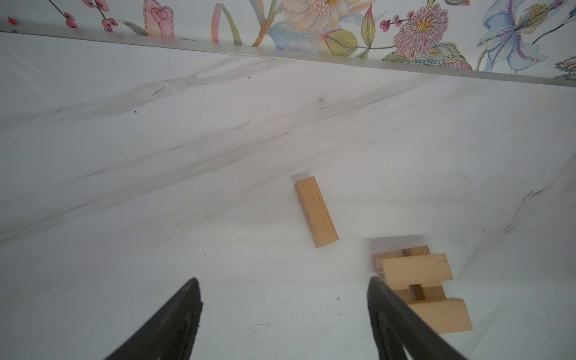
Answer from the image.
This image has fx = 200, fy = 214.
Tell me whether the plain wood block @ (409, 270) sits left of the fingers. -> no
if the hand moves 4 cm straight ahead, does it still fall short of the plain wood block @ (409, 270) -> yes
